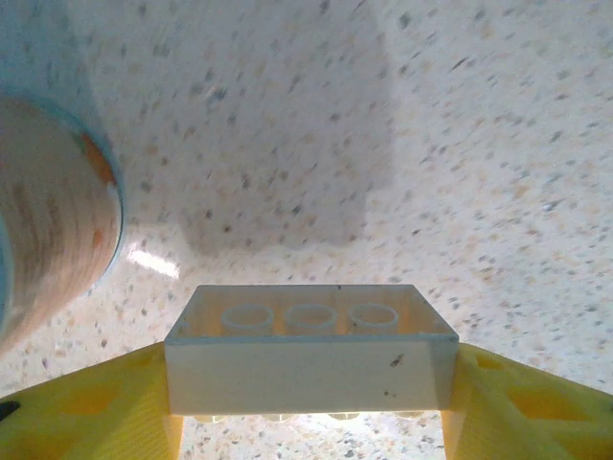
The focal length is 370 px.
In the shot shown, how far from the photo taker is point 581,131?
142mm

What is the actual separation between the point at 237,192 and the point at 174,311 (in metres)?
0.050

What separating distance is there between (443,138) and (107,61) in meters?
0.117

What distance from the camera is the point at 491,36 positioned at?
0.131 m

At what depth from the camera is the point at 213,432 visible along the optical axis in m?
0.150

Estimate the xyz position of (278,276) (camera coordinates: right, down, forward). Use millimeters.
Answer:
(-11, 18, 139)

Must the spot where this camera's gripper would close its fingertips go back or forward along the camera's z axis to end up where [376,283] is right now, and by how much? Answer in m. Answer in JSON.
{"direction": "forward", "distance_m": 0.052}

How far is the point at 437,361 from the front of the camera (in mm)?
81

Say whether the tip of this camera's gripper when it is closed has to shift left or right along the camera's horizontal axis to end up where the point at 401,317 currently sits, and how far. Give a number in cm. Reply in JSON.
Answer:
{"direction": "right", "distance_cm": 2.5}

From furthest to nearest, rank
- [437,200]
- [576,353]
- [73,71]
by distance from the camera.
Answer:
[576,353], [437,200], [73,71]

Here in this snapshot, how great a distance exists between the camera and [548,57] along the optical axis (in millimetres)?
134

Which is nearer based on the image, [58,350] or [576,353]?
[58,350]

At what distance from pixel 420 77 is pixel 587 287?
11.4 centimetres

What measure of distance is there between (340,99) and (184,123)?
54 millimetres

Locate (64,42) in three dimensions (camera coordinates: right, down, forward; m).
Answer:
(-0.076, -0.058, 0.115)

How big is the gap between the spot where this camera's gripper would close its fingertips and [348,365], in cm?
1.7

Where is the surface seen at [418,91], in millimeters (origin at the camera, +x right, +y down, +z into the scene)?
(40, -49, 131)

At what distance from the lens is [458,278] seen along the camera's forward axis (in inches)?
5.85

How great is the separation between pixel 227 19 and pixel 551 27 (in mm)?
114

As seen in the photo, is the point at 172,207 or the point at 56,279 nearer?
the point at 56,279

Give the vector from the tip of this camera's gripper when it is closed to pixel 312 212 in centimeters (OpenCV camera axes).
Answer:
(0.1, -4.0, 4.3)

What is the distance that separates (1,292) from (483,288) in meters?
0.153

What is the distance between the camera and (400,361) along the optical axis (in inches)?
3.14

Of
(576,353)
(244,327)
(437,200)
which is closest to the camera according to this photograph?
(244,327)

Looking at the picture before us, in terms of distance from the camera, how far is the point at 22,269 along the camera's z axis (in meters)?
0.073

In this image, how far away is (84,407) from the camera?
71 millimetres

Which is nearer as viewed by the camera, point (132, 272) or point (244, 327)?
point (244, 327)
